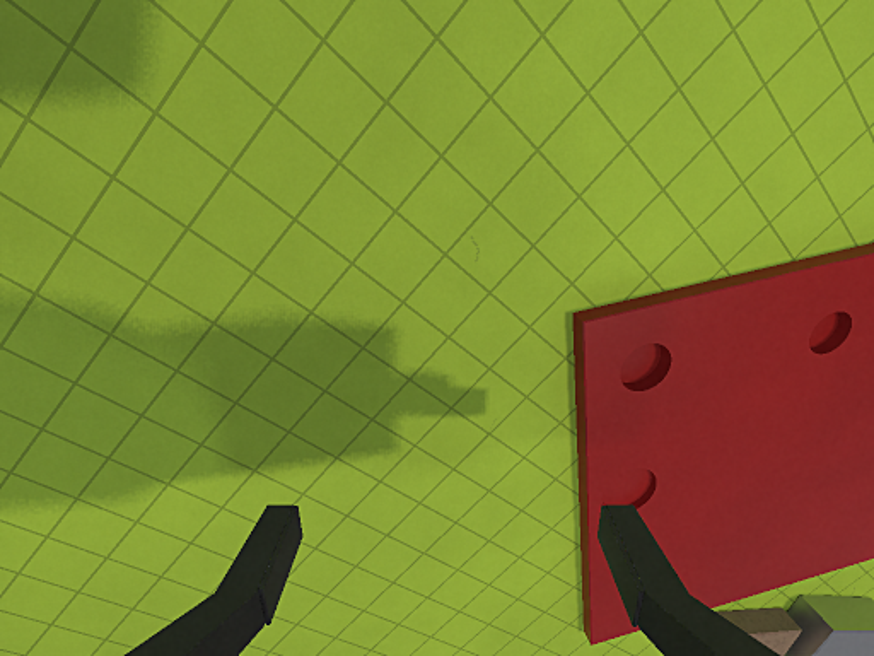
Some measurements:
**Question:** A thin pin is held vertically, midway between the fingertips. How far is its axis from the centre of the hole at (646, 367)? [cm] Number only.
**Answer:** 8.7

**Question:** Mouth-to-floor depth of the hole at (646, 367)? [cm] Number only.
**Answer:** 0.7

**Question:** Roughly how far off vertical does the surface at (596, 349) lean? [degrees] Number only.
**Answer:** 90

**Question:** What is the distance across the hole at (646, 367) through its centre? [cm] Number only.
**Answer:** 2.1

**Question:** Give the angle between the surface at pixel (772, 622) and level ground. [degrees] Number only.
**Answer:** 89

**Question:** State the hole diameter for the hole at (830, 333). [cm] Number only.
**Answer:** 1.9

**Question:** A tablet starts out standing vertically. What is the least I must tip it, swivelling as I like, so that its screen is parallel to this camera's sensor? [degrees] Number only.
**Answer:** 63

